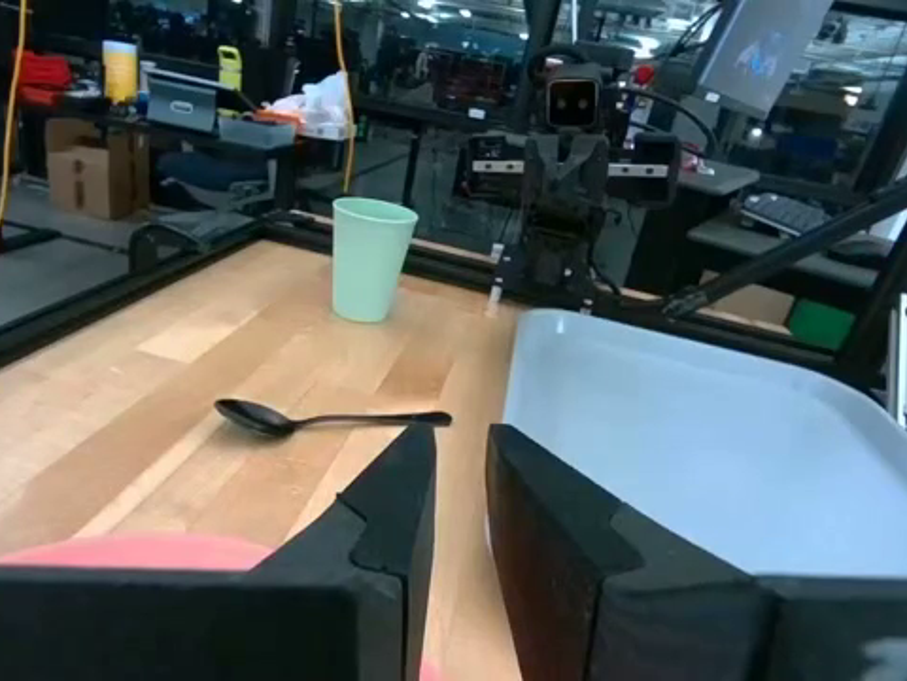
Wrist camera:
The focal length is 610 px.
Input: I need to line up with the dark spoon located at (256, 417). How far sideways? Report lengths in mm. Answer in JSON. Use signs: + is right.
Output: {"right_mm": -107}
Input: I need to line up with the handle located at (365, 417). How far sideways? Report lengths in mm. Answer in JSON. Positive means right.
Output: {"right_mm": -38}
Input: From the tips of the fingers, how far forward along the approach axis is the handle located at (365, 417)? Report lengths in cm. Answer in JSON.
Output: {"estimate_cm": 30.3}
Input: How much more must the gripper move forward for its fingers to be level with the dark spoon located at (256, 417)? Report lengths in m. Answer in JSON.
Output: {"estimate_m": 0.262}
